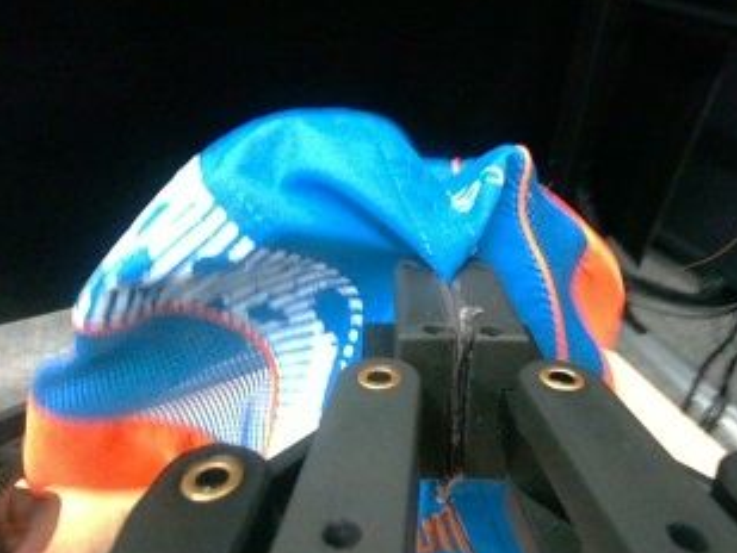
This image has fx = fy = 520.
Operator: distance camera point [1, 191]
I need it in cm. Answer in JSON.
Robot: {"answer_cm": 101.1}
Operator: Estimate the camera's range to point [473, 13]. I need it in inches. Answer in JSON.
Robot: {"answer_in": 43.4}
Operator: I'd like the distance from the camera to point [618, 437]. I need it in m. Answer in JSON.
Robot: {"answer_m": 0.059}
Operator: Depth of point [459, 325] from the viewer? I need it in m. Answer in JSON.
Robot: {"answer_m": 0.085}
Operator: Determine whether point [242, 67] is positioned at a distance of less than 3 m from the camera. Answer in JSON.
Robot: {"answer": true}
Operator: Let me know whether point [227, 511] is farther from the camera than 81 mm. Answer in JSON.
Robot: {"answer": false}
